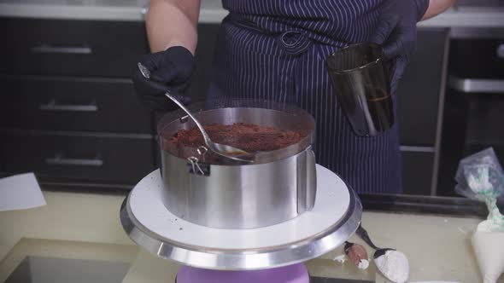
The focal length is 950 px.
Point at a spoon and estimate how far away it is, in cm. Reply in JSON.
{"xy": [206, 137], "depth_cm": 120.4}
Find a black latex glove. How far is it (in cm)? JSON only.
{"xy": [165, 77], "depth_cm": 138.9}
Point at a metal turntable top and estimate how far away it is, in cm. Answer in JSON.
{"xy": [242, 242], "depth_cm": 115.0}
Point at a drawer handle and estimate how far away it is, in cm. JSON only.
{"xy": [61, 49], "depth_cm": 261.8}
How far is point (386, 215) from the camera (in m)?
1.437
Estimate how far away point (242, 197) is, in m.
1.157
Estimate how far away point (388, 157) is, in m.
1.750
